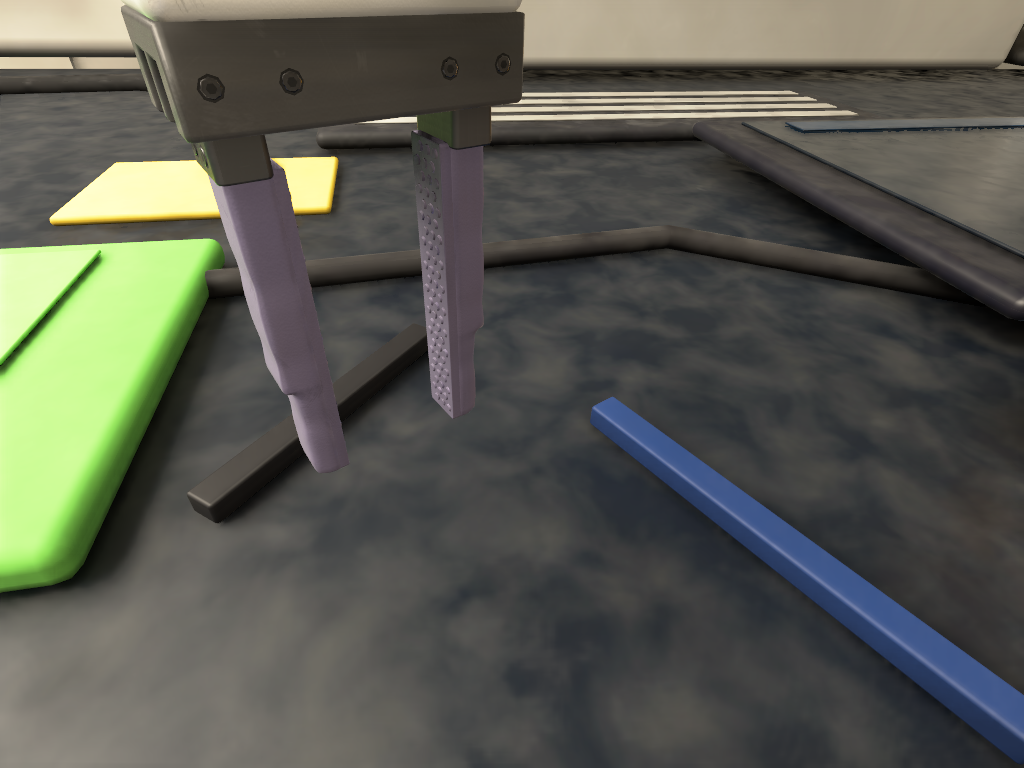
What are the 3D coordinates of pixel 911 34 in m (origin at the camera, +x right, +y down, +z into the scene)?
(0.942, -0.825, 1.296)

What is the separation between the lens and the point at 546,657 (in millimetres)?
218

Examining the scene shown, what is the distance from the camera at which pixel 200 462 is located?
11.61 inches

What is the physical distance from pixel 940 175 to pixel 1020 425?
0.342 m

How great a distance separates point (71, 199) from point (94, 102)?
1.779ft

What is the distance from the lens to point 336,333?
15.64 inches

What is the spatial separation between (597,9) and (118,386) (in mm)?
1208

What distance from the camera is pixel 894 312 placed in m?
0.445

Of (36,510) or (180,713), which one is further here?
(36,510)

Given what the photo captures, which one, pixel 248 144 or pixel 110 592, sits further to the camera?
pixel 110 592

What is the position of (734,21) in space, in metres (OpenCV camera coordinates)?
(0.488, -0.794, 1.203)

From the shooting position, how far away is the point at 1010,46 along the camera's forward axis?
4.473 ft

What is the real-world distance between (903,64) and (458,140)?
1695 mm

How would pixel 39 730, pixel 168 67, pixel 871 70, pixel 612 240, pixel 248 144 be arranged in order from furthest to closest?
pixel 871 70 → pixel 612 240 → pixel 39 730 → pixel 248 144 → pixel 168 67

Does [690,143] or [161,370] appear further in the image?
[690,143]

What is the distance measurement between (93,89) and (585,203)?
38.55 inches

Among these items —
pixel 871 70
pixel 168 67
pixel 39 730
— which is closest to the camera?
pixel 168 67

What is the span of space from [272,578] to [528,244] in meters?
0.340

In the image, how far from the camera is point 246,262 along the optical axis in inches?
5.28

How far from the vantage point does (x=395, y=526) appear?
0.266 m

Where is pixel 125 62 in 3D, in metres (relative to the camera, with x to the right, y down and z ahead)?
(-1.484, -1.234, 2.108)

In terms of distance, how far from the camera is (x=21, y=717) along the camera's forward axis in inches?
7.72

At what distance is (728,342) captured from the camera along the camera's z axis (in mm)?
403
